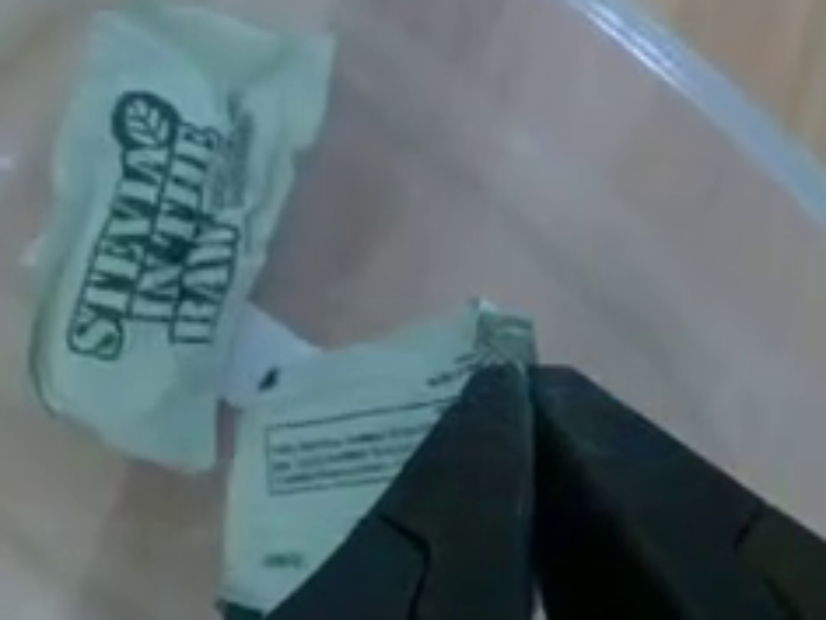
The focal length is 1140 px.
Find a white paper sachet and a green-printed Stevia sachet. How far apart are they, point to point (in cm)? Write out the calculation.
White paper sachet: at (348, 481), depth ≈ 11.9 cm
Green-printed Stevia sachet: at (173, 222), depth ≈ 13.6 cm
Difference in the image plane ≈ 3.5 cm
Depth difference = 13.6 − 11.9 = 1.7 cm
Total distance = √(difference in the image plane² + depth difference²) = √(3.5² + 1.7²) = 3.9 cm
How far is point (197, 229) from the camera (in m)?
0.137
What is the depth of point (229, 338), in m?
0.139
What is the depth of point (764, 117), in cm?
16.2
